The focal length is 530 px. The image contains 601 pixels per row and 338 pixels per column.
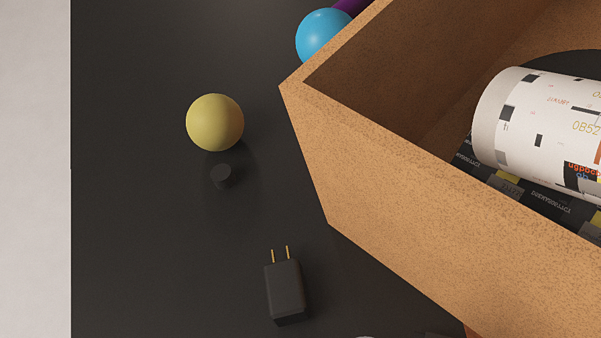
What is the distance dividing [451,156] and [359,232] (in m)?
0.119

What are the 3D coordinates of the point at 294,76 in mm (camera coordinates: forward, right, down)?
(329, -4, -57)

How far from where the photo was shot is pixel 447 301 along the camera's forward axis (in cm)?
37.9

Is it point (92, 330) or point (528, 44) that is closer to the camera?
point (92, 330)

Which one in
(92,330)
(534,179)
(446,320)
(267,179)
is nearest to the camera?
(534,179)

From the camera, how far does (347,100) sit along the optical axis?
1.214 ft

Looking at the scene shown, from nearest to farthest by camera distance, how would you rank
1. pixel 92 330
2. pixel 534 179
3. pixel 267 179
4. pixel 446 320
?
pixel 534 179 → pixel 446 320 → pixel 92 330 → pixel 267 179

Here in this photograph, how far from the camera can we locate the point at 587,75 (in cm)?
47.6

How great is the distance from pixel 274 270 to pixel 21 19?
6.671ft

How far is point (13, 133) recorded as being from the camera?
1646 mm

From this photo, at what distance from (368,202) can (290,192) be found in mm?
144

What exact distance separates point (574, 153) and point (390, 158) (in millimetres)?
88

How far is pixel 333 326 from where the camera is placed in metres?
0.408

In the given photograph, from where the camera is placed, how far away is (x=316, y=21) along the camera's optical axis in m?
0.521

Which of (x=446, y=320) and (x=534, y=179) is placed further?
(x=446, y=320)

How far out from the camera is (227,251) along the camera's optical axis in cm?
46.8

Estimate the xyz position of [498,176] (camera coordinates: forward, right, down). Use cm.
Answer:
(32.9, 12.2, 0.5)

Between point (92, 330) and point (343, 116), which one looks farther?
point (92, 330)

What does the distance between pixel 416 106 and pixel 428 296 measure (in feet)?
0.511

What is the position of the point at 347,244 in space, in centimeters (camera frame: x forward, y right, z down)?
(44.6, 3.9, 6.3)

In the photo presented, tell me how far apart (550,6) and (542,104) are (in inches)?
13.55

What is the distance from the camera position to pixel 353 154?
1.043 ft

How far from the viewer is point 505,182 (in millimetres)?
326
